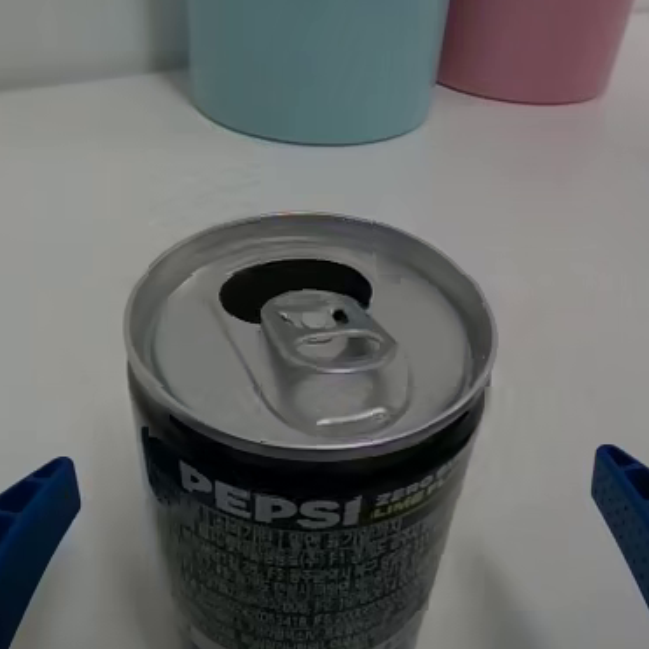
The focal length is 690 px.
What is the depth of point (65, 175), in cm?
33.8
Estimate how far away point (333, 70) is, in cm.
35.7
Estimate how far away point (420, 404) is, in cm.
8.8
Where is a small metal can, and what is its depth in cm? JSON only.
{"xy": [305, 432], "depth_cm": 8.2}
